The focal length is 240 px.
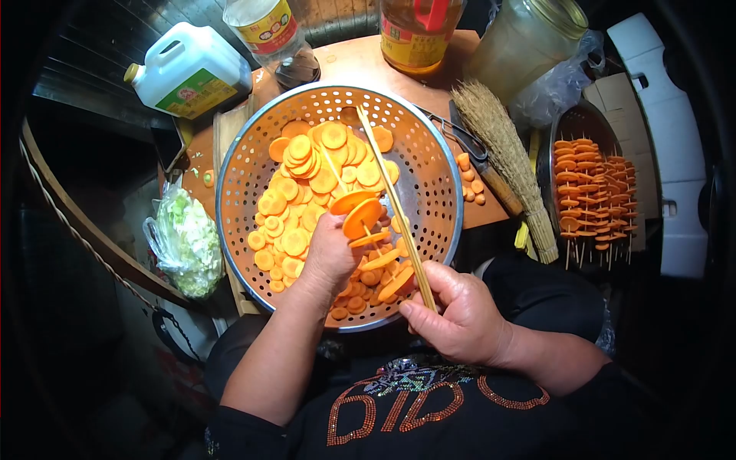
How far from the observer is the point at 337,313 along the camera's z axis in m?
0.330

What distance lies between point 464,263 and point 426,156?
397mm

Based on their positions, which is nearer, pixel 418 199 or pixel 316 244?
pixel 316 244

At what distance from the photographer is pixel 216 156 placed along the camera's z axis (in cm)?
36.2

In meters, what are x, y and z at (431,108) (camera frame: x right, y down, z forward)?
(0.105, -0.193, 0.364)

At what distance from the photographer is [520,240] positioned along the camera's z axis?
1.227ft

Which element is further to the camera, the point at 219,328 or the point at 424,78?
the point at 219,328

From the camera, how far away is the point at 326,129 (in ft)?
1.103

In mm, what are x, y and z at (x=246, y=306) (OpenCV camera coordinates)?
(-241, 166, 393)

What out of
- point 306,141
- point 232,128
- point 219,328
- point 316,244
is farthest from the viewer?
point 219,328

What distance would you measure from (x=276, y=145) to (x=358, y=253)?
218 mm

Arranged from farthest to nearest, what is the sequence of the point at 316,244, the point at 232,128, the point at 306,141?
the point at 232,128 > the point at 306,141 > the point at 316,244

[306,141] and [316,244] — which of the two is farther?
[306,141]

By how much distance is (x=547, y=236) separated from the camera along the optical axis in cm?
33.9

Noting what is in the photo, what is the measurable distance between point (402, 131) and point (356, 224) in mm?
169

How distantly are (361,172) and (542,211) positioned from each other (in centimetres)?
31.9

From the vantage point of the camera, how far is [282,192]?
0.362 meters

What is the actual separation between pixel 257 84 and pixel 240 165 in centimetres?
19.3

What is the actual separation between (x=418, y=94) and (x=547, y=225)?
32.6 centimetres

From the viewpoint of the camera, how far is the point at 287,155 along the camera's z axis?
0.339 metres

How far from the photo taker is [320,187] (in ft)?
1.181

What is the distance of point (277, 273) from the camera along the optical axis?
0.349 m

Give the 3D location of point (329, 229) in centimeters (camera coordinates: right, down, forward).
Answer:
(-4.4, 1.0, 25.0)
